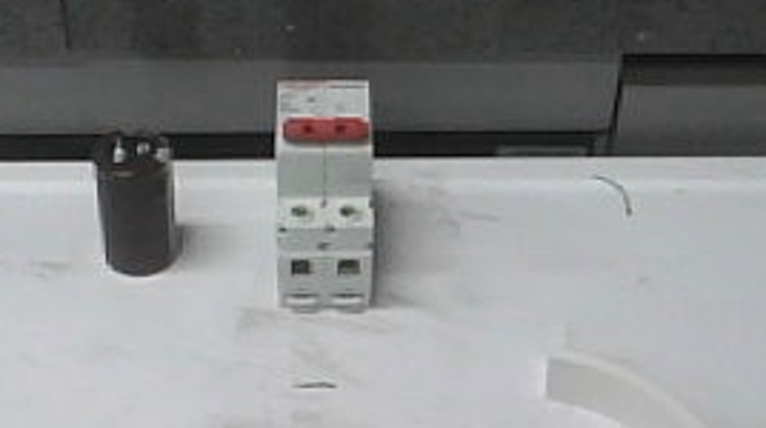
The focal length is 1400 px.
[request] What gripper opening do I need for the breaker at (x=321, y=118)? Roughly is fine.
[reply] 3 centimeters
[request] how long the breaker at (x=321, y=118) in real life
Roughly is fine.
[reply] 8 centimeters
